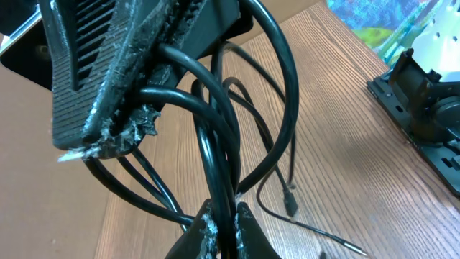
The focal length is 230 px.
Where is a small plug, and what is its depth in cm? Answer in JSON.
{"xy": [291, 206], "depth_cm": 42.2}
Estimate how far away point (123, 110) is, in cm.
6.2
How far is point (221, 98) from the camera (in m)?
0.080
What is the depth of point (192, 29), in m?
0.076
